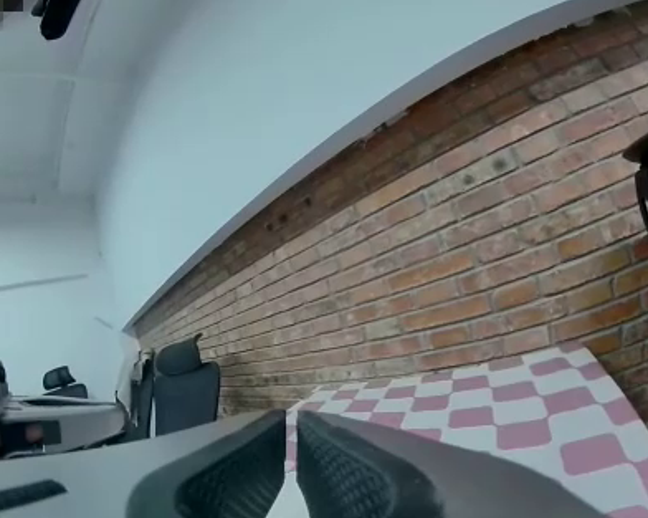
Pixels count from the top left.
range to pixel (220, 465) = 5.5 cm
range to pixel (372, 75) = 54.5 cm
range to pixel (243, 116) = 78.7 cm
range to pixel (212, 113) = 88.3 cm
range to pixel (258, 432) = 7.5 cm
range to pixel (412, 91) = 53.9 cm
